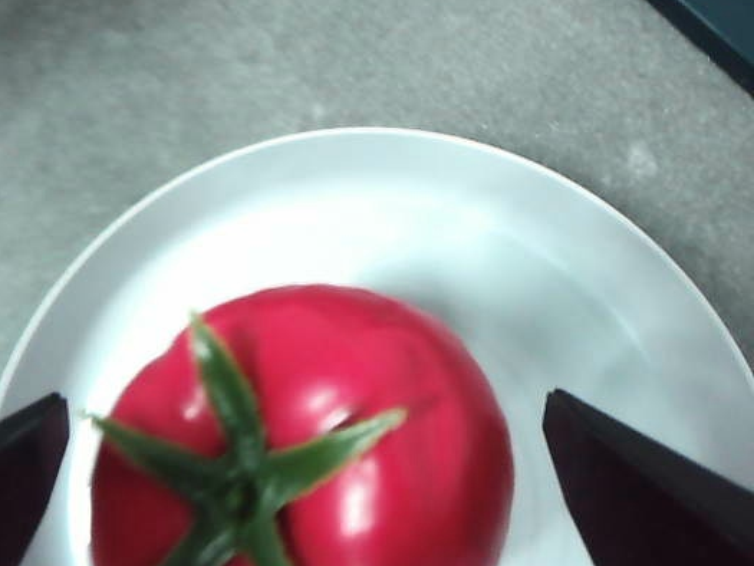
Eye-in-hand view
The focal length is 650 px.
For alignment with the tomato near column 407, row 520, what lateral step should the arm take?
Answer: right 14 mm
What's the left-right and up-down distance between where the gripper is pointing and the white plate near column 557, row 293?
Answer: right 63 mm, up 4 mm
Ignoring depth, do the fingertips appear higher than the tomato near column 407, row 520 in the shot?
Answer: yes
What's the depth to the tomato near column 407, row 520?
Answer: 98 mm
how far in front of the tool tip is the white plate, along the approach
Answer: 45 mm
